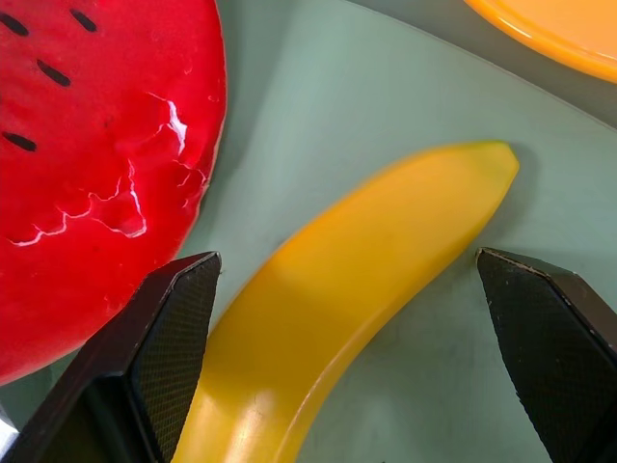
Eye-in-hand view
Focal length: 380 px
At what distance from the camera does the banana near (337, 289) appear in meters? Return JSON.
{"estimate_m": 0.094}

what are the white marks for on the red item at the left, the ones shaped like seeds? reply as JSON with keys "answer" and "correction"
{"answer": null, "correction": "The seed-shaped marks on the red item are black, not white."}

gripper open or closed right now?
The gripper is open, with its two fingers well apart.

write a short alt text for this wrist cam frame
A toy banana lies between two dark gripper fingers, with a shiny red seed-marked item beside it on a grey-green surface.

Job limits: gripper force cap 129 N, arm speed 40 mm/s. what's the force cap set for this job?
129 N

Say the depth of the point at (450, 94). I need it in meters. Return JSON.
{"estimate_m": 0.109}

